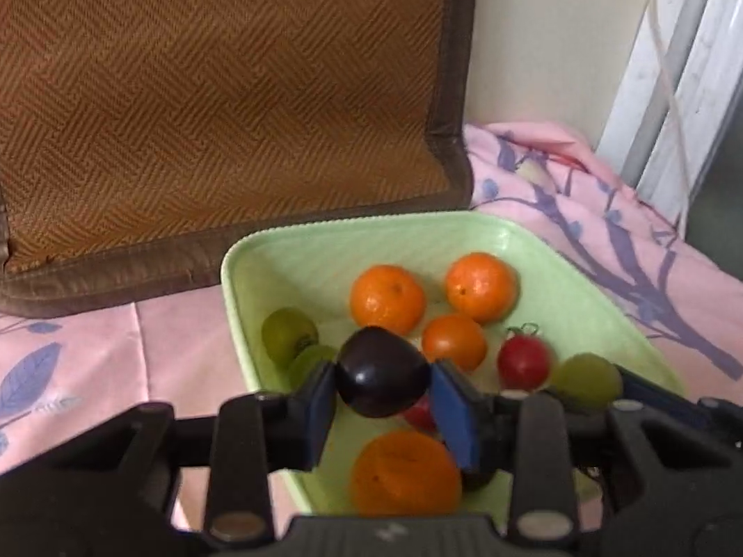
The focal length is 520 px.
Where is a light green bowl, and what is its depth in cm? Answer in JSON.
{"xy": [307, 266], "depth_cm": 25.9}
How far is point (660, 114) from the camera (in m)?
0.515
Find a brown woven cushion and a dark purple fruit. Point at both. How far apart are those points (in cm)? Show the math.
Brown woven cushion: at (190, 3), depth ≈ 26.7 cm
Dark purple fruit: at (380, 370), depth ≈ 14.6 cm
Difference across the image ≈ 21.5 cm
Depth difference = 26.7 − 14.6 = 12.1 cm
Distance = √(difference across the image² + depth difference²) = √(21.5² + 12.1²) = 24.7 cm
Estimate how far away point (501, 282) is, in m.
0.272
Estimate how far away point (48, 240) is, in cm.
27.8
